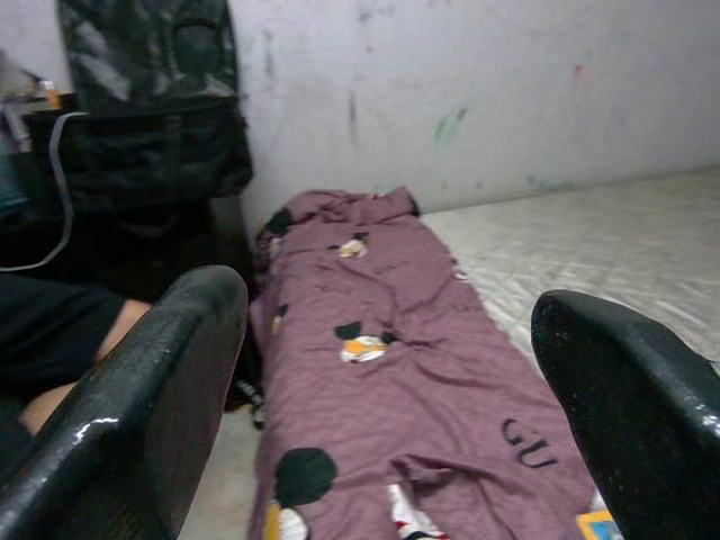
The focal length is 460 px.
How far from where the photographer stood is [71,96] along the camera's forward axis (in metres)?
1.216

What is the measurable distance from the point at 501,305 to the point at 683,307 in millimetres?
313

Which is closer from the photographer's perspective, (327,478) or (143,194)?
(327,478)

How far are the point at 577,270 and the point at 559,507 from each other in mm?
650

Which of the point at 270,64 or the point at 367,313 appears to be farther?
the point at 270,64

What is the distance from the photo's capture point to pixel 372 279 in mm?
1019

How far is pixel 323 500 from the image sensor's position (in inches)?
20.96

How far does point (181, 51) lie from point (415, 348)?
102.2cm

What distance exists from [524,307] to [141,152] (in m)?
0.834

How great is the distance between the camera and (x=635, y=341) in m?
0.069

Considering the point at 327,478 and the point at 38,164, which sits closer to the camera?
the point at 327,478

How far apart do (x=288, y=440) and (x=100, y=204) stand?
656 millimetres

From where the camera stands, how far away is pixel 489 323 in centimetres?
81.7

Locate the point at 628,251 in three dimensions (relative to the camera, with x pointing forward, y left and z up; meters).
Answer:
(1.055, -0.612, 0.041)

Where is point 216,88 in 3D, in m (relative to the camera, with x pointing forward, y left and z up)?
(1.250, 0.402, 0.495)

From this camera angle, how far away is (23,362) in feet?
2.262

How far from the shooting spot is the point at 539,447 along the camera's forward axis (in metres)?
0.538

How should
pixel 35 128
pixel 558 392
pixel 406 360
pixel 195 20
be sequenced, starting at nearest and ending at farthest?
pixel 558 392
pixel 406 360
pixel 35 128
pixel 195 20

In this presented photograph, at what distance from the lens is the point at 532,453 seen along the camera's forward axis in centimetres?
53.3

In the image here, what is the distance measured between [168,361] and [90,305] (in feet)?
2.684

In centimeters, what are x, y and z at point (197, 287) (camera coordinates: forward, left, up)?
(8.3, 3.0, -0.3)

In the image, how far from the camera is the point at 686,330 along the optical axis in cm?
75.2

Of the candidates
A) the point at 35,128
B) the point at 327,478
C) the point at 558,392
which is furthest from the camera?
the point at 35,128
